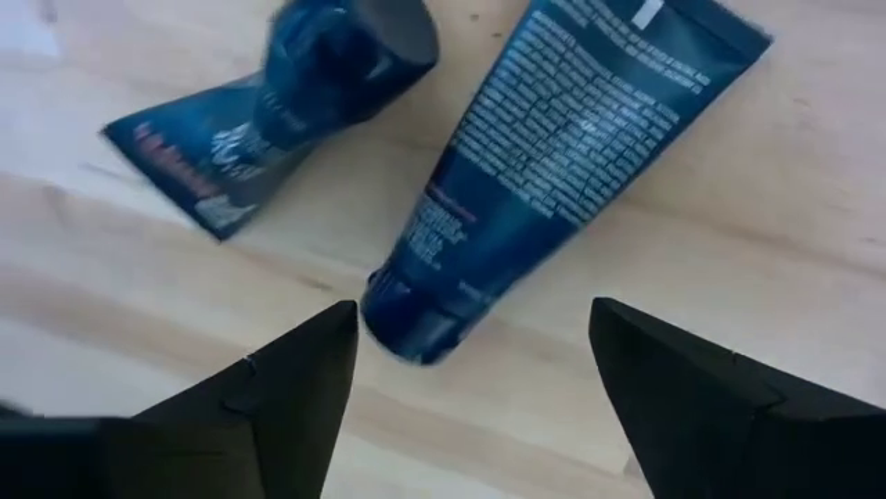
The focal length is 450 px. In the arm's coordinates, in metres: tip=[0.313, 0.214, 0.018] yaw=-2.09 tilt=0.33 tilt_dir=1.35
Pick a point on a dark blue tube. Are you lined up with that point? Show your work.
Dark blue tube: pixel (613, 68)
Going straight down, the gripper lands at: (485, 324)
Error right in the picture ≈ 0.021 m
Error up in the picture ≈ 0.058 m
Picture right, in the arm's axes = (cos(yaw), sin(yaw)) = (cos(-2.09), sin(-2.09)) = (-0.496, -0.868)
Picture up, in the arm's axes = (-sin(yaw), cos(yaw)) = (0.868, -0.496)
Move = error right · picture right + error up · picture up = 0.021 · (-0.496, -0.868) + 0.058 · (0.868, -0.496) = (0.040, -0.047) m
New position = tip + move = (0.313, 0.214) + (0.040, -0.047) = (0.353, 0.167) m
Distance to move = √(0.040² + (-0.047)²) = 0.062 m
Lined up (within 0.02 m)? 0.062 ≥ 0.02, so no
